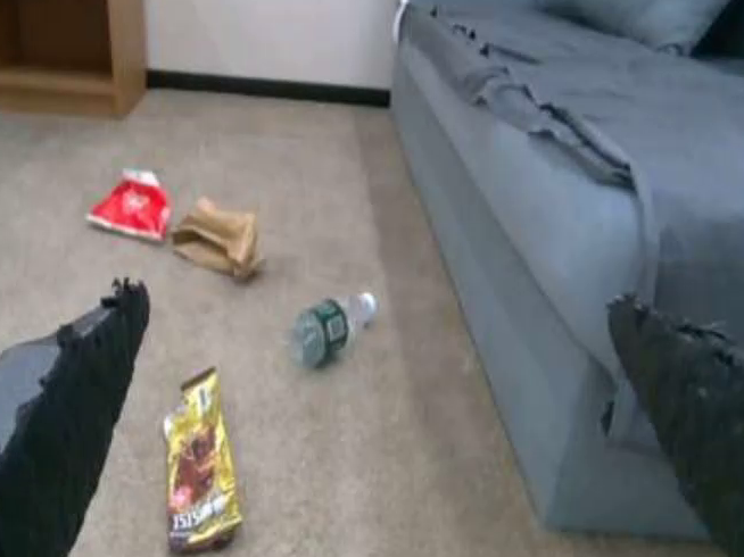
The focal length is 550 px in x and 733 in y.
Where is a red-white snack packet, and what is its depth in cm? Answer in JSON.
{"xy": [132, 206], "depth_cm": 105.3}
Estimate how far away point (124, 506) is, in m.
0.595
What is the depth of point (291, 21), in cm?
179.6
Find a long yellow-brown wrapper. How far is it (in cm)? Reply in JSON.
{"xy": [200, 463], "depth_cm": 63.6}
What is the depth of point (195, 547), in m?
0.562
